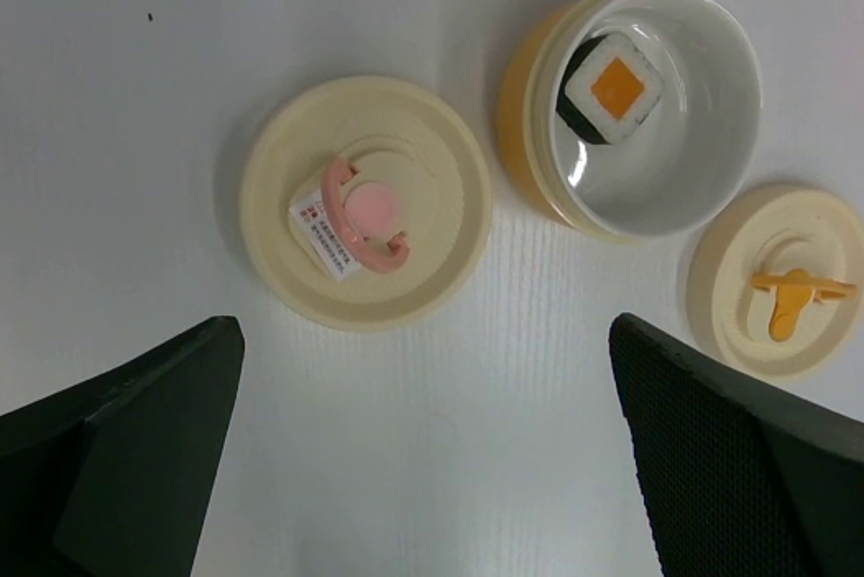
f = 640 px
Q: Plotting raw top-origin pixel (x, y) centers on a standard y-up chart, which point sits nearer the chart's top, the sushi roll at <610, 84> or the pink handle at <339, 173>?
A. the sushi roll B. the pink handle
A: B
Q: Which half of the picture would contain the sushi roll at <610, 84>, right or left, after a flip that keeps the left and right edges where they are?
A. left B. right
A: B
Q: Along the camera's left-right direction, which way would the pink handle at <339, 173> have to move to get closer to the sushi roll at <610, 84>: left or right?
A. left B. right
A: B
